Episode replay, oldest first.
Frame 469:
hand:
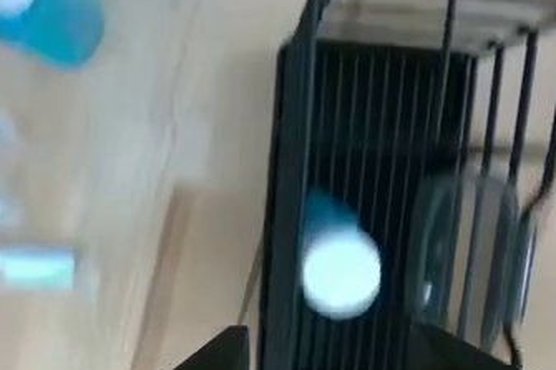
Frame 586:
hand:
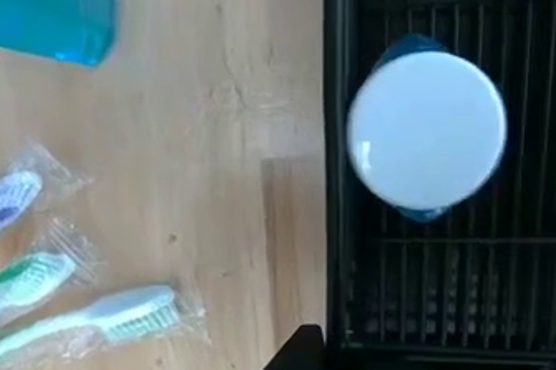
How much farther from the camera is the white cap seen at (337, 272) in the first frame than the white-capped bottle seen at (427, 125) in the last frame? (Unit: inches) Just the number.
2.9

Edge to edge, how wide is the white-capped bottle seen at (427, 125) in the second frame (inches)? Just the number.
0.9

